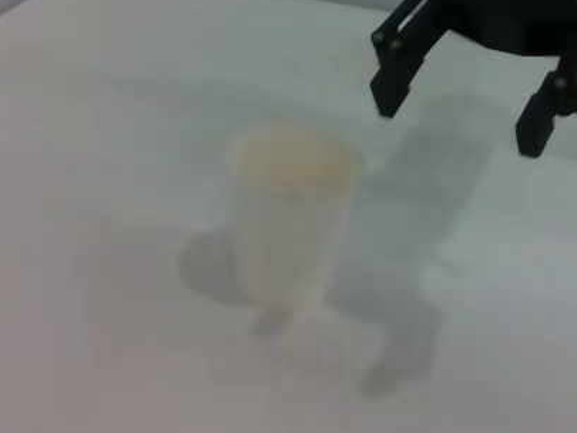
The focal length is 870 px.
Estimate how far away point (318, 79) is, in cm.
72.3
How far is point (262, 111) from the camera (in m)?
0.657
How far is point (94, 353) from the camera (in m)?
0.414
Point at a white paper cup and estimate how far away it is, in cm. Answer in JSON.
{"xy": [297, 178], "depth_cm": 47.0}
